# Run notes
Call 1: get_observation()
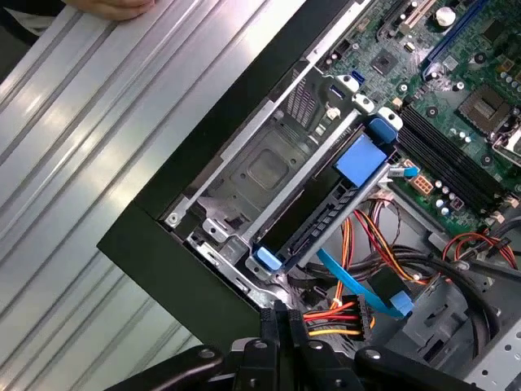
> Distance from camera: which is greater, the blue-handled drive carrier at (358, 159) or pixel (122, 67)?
pixel (122, 67)
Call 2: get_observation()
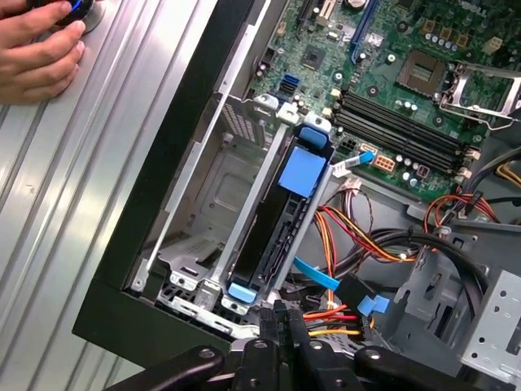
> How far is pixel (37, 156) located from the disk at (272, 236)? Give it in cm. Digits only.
32.1
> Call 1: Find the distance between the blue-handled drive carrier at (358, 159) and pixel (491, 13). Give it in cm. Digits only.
28.4
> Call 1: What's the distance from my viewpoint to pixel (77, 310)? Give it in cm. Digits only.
37.0
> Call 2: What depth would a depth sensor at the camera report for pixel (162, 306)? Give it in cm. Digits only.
19.1
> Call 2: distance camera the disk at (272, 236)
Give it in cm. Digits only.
20.3
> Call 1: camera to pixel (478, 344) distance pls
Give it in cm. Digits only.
22.4
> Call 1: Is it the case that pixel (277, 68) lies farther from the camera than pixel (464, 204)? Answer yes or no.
no
